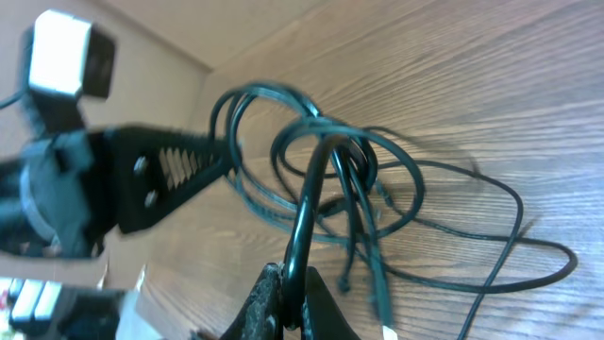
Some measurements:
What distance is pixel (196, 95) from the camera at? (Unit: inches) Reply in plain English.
43.6 in or so.
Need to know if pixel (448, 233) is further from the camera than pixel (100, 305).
Nope
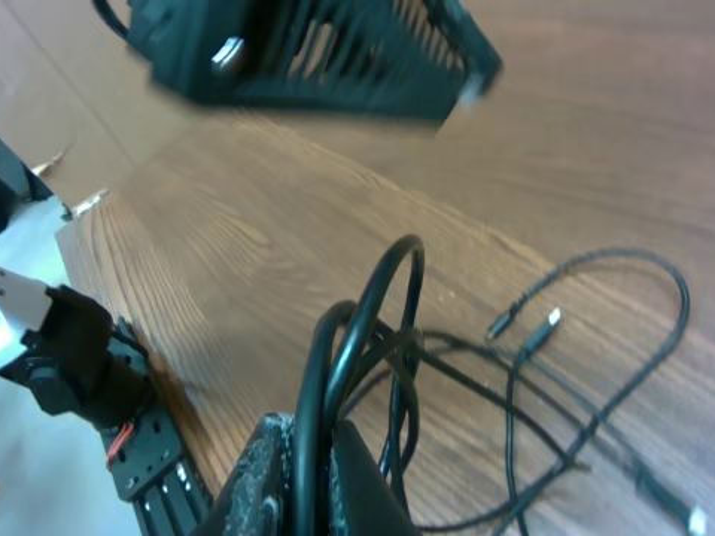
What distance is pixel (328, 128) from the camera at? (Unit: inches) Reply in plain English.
29.8 in or so.
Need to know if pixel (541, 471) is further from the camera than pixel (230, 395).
Nope
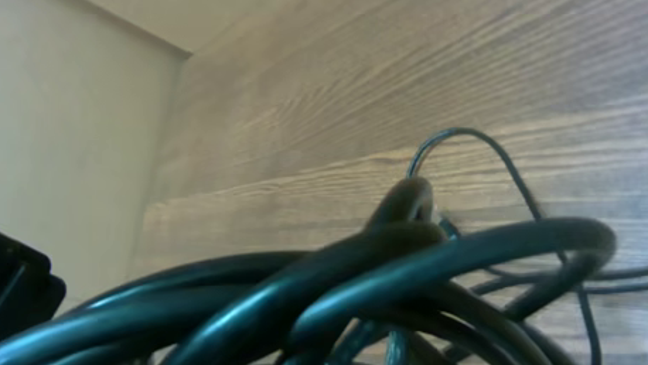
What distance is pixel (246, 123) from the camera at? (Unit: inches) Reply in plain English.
30.3 in or so.
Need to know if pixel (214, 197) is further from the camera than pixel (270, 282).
Yep
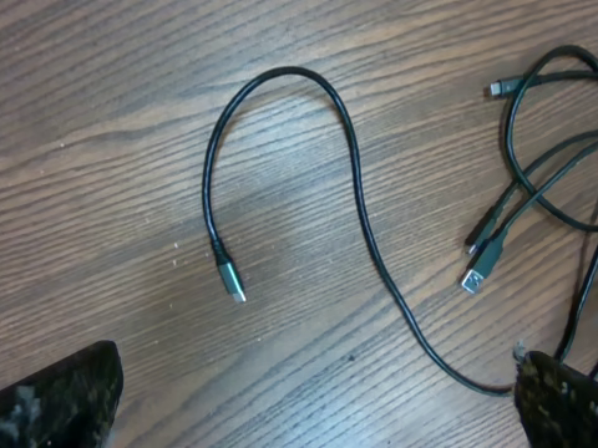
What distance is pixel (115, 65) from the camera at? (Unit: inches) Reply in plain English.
9.8 in or so.
